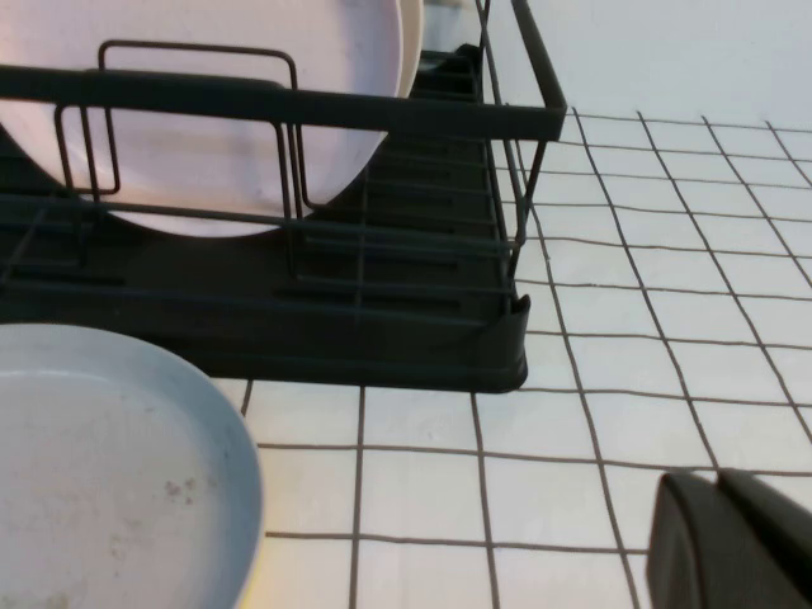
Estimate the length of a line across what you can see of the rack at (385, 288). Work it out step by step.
Physical size ≈ 15.7 cm
Opposite edges: (282, 53), (282, 378)
Apparent size = 378 - 53 = 325 px
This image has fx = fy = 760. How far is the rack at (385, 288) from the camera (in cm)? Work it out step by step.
Distance from the camera = focal length · physical size / apparent size = 760 · 15.7 / 325 = 36.7 cm
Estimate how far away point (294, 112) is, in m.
0.282
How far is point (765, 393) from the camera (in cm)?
38.3
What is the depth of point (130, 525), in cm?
28.8
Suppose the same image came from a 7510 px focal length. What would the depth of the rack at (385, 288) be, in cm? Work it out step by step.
Distance from the camera = focal length · physical size / apparent size = 7510 · 15.7 / 325 = 362.8 cm
